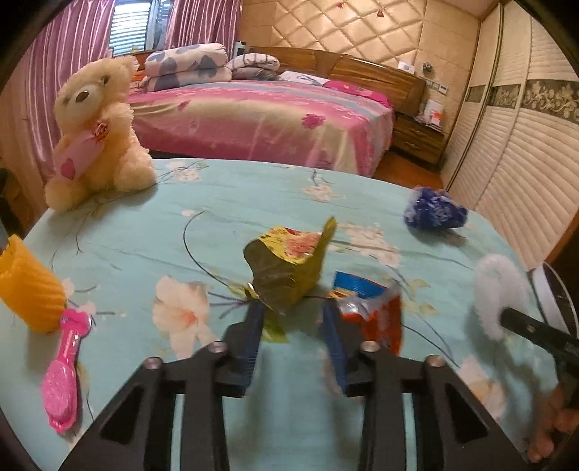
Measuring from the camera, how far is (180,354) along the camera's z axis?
117 mm

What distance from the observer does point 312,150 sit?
533mm

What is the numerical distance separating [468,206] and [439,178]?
68.8 cm

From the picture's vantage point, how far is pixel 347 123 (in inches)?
20.77

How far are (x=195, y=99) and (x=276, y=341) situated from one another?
835 mm

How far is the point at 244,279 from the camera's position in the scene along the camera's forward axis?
16.4cm

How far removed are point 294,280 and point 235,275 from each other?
0.06 m

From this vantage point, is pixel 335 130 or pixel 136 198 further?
pixel 335 130

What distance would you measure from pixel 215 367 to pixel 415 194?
0.873ft

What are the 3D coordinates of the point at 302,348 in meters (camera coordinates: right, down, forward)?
(0.006, 0.060, 0.133)

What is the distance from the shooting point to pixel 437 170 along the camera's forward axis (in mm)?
1533

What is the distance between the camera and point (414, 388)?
0.06 m

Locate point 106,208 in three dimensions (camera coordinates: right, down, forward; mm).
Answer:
(-213, -49, 192)

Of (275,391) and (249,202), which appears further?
(249,202)

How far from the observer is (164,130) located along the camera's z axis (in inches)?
25.66

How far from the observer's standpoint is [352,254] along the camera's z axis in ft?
0.66

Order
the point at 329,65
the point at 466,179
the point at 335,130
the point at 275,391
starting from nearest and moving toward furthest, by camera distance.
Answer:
the point at 275,391 < the point at 335,130 < the point at 466,179 < the point at 329,65

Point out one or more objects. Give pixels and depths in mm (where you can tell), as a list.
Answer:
- teal flowered bedsheet (119,232): 175 mm
- cream teddy bear (97,130)
- orange ribbed cup (28,286)
- pink bed (253,120): 554 mm
- dark blue packet (434,210): 219 mm
- pink hairbrush (63,373)
